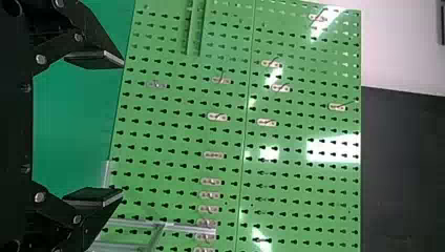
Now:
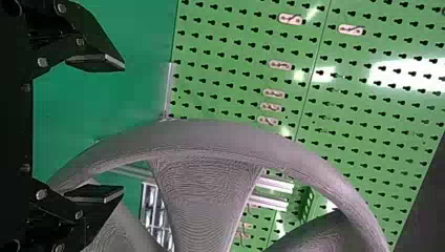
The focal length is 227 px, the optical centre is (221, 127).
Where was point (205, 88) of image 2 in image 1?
[143, 183]
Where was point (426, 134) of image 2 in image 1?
[348, 204]
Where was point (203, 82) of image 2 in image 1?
[141, 177]
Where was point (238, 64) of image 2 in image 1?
[175, 157]
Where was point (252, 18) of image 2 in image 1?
[184, 117]
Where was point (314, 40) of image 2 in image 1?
[239, 132]
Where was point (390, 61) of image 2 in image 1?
[302, 143]
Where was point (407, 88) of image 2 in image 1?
[322, 165]
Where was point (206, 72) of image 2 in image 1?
[144, 168]
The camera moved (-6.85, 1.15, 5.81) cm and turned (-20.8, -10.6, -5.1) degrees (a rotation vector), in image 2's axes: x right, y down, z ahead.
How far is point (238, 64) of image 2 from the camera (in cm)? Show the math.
Same point in image 1: (175, 157)
Lens distortion: small
Without the rotation = (175, 157) rotated by (20.8, 10.6, 5.1) degrees = (219, 71)
Parallax in x = 219 - 238 = -19 px
Pixels from centre = 219 - 221 = -2 px
Depth = (focal length * move right - pixels from centre * move ahead) / parallax = (227 * (-6.85) - (-2) * 5.81) / (-19) = (-1554.95 - (-11.62)) / (-19) = -1543.33 / (-19) = 81.2 cm
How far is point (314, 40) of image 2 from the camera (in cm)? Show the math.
Same point in image 1: (239, 132)
Lens distortion: small
Without the rotation = (239, 132) rotated by (20.8, 10.6, 5.1) degrees = (289, 49)
Parallax in x = 289 - 314 = -25 px
Pixels from centre = 289 - 221 = 68 px
Depth = (focal length * move right - pixels from centre * move ahead) / parallax = (227 * (-6.85) - 68 * 5.81) / (-25) = (-1554.95 - 395.08) / (-25) = -1950.03 / (-25) = 78.0 cm
